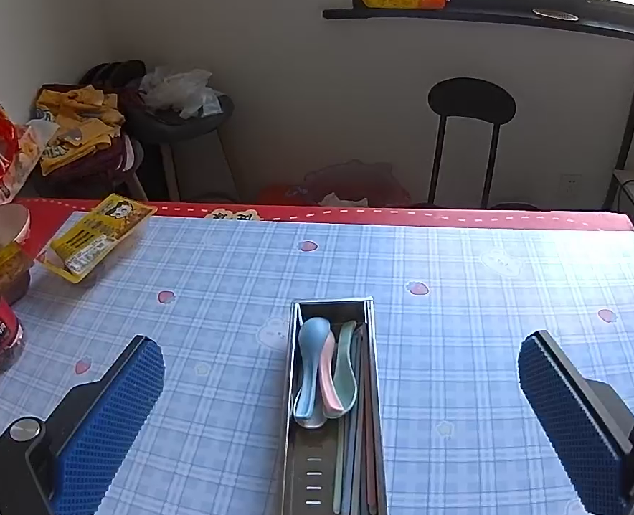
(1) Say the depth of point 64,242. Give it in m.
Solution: Maybe 0.646 meters.
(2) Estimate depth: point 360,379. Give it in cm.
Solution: It's roughly 47.6 centimeters from the lens.
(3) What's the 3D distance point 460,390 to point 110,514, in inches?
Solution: Around 16.0 inches.
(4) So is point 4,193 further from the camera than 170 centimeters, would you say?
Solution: Nope.
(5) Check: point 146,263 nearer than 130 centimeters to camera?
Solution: Yep.
